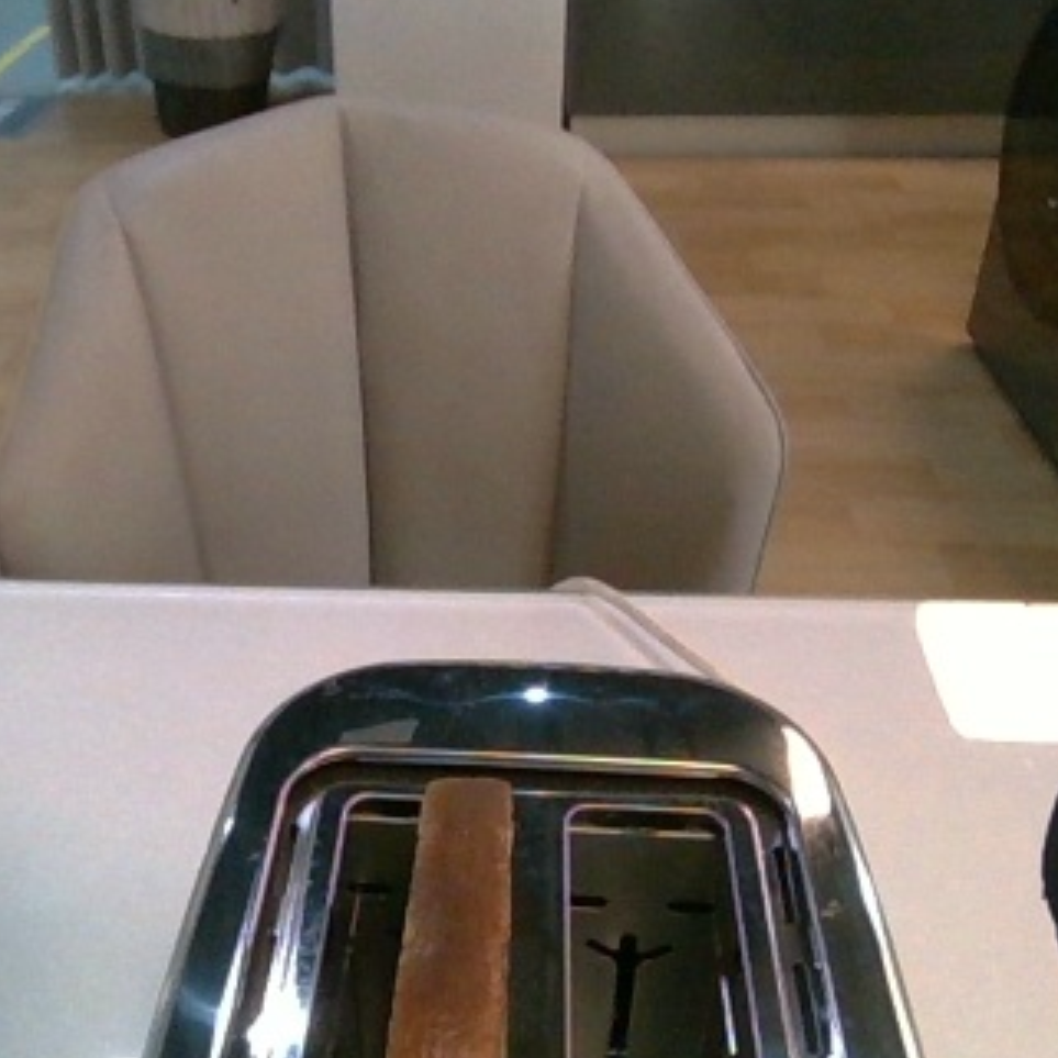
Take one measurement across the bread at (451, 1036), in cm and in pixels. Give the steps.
Real size ≈ 1.8 cm
Edges: (391, 1030), (506, 1043)
Size in the image = √((506 - 391)² + (1043 - 1030)²) = 116 px
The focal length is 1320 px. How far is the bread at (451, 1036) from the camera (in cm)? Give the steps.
Depth = focal length × real size / size in the image = 1320 × 1.8 / 116 = 20.5 cm
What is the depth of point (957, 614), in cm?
67.8
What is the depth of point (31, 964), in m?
0.51
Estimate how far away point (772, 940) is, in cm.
27.5
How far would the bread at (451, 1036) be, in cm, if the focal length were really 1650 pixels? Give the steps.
Depth = focal length × real size / size in the image = 1650 × 1.8 / 116 = 25.6 cm
